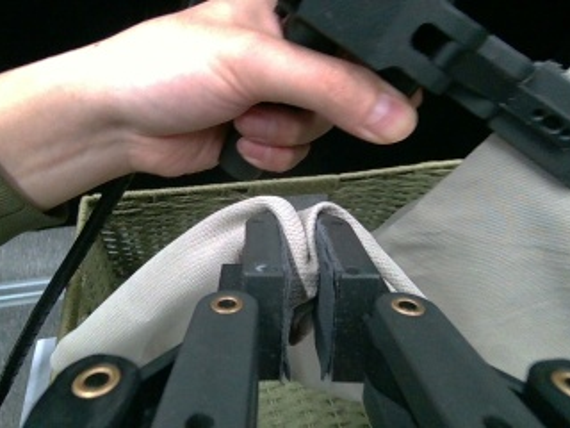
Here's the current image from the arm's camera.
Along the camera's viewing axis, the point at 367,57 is 11.6 centimeters out.
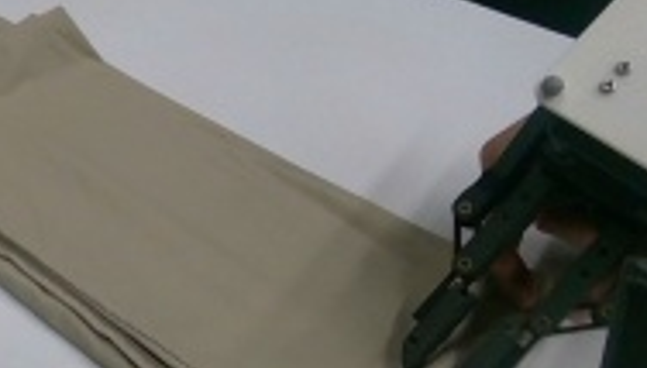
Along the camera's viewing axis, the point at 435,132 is 47.8 centimeters out.
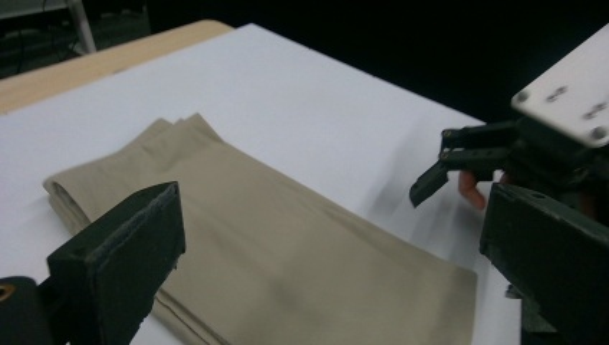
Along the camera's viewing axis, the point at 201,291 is 21.9 centimeters out.
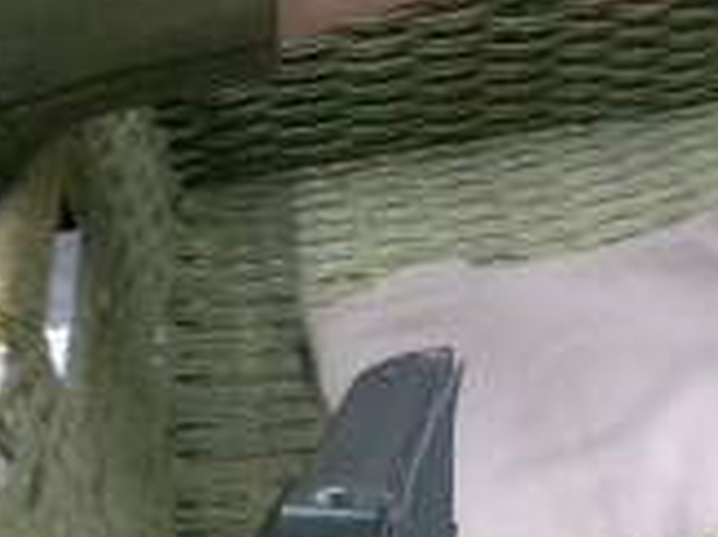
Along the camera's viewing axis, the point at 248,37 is 21.2 centimeters out.
